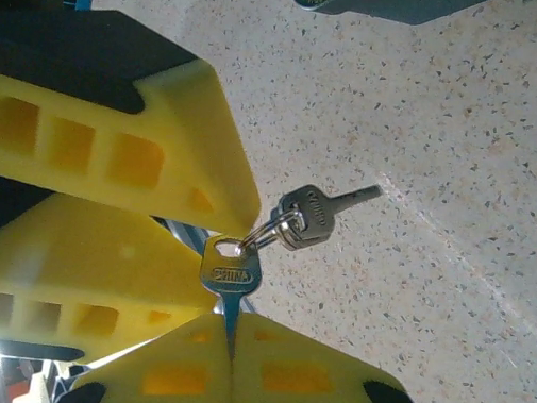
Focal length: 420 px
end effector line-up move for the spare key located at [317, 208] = 22 mm right, then 18 mm up
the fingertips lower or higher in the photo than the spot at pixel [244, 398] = higher
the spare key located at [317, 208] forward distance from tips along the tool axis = 25 mm
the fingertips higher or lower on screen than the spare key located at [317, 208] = lower
